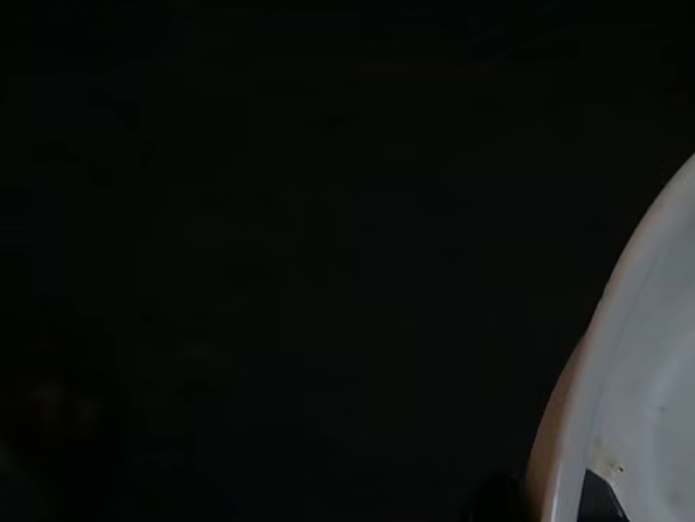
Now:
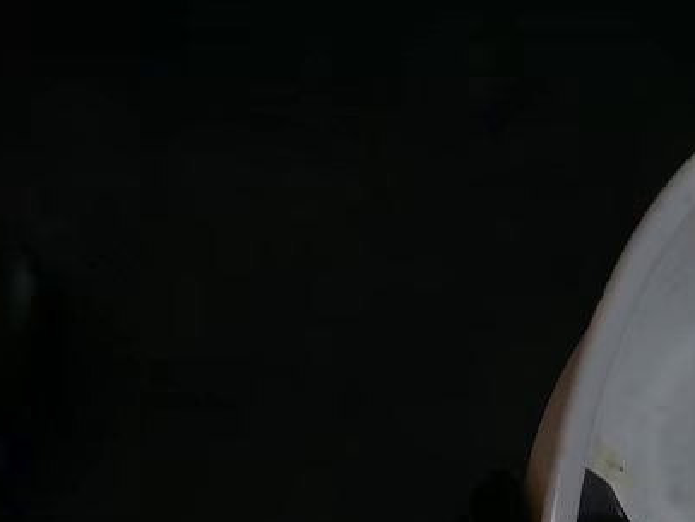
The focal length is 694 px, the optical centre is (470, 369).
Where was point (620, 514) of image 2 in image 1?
on the gripper
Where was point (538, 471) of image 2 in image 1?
on the gripper
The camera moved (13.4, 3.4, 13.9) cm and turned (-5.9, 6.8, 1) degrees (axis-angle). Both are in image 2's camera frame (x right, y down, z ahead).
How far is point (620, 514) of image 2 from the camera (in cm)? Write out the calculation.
In image 1: it moves with the camera, so can't triangulate
Depth: about 8.6 cm
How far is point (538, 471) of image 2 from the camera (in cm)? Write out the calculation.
In image 1: it moves with the camera, so can't triangulate
Depth: about 8.2 cm
